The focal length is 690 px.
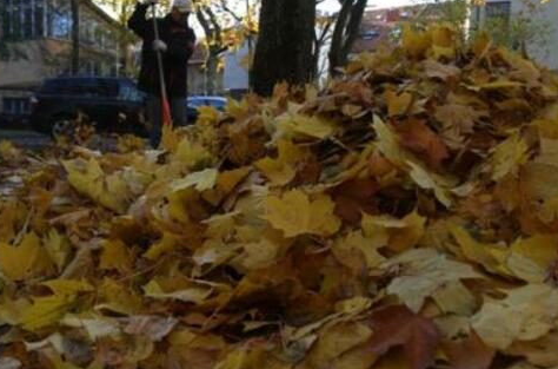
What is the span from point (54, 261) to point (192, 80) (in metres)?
54.3

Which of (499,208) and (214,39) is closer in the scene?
(499,208)

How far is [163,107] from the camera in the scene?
231 inches

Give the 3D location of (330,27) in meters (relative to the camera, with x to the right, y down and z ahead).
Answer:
(1.38, -4.23, 18.77)

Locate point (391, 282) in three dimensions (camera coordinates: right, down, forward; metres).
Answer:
(0.21, 0.19, 1.32)

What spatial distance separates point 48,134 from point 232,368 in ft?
53.2

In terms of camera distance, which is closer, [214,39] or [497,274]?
[497,274]

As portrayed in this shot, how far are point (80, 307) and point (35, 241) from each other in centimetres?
48

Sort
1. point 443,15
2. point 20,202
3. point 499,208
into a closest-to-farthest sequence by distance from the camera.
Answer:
point 499,208
point 20,202
point 443,15

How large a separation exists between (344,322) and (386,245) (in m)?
0.33

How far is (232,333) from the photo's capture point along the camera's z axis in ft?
4.52

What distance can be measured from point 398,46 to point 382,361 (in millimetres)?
1643

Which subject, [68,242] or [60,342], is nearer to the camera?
[60,342]

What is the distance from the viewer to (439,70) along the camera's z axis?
222 centimetres

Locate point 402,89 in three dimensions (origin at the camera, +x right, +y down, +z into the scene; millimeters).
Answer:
(378, -293, 2144)

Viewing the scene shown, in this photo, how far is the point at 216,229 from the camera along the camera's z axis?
1695 millimetres

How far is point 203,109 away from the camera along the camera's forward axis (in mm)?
2701

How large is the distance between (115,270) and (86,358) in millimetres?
455

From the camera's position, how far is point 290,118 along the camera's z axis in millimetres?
2052

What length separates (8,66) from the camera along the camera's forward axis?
3372 cm

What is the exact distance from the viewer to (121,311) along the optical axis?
5.00 ft

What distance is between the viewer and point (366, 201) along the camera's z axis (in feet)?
5.41

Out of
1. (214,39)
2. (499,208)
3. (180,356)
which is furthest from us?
(214,39)
